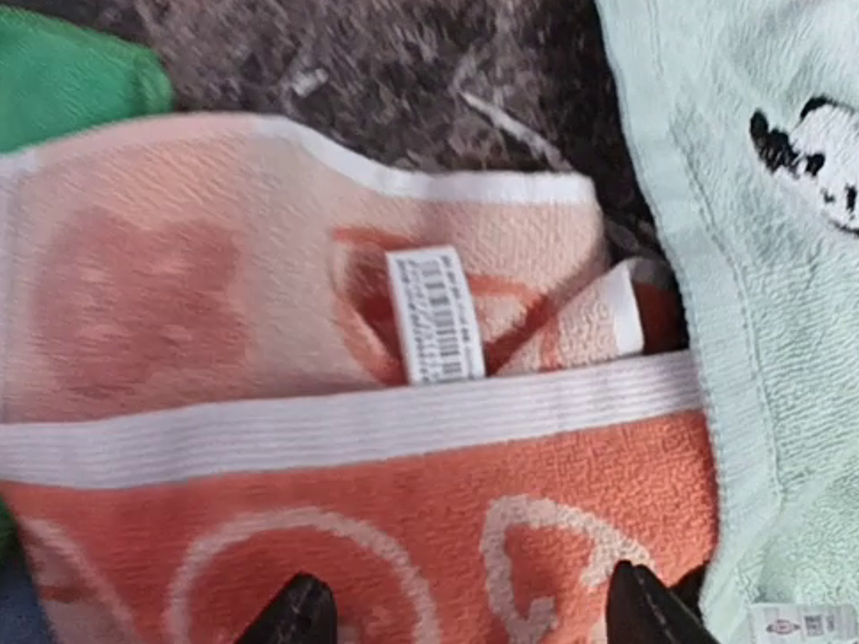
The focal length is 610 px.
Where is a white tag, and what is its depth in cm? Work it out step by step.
Pixel: (442, 350)
Endpoints: (423, 248), (448, 381)
Apparent span = √((448 - 423)² + (381 - 248)²) = 135 px
Physical span ≈ 2.9 cm
Distance from the camera = focal length · physical span / apparent span = 610 · 2.9 / 135 = 13.1 cm
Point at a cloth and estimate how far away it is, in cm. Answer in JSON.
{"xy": [836, 141], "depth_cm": 14.5}
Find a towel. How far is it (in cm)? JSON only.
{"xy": [0, 80], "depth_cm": 13.4}
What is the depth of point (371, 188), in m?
0.135
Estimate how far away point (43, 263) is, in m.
0.115
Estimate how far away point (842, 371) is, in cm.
11.6
